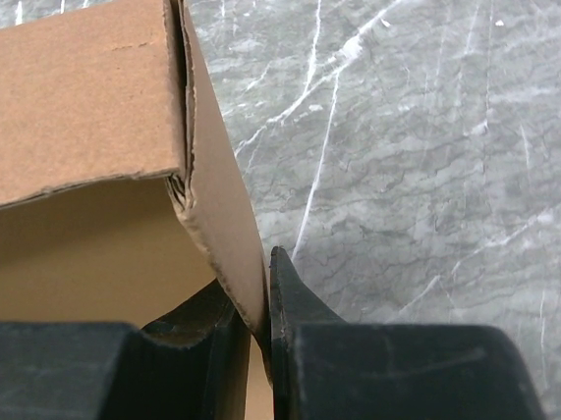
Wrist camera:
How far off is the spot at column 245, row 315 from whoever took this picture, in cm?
Roughly 9.0 cm.
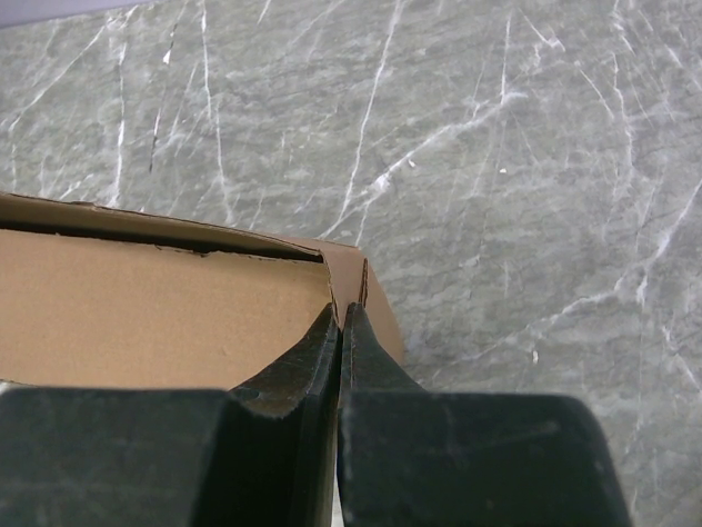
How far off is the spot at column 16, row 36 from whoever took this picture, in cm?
Roughly 53.9 cm.
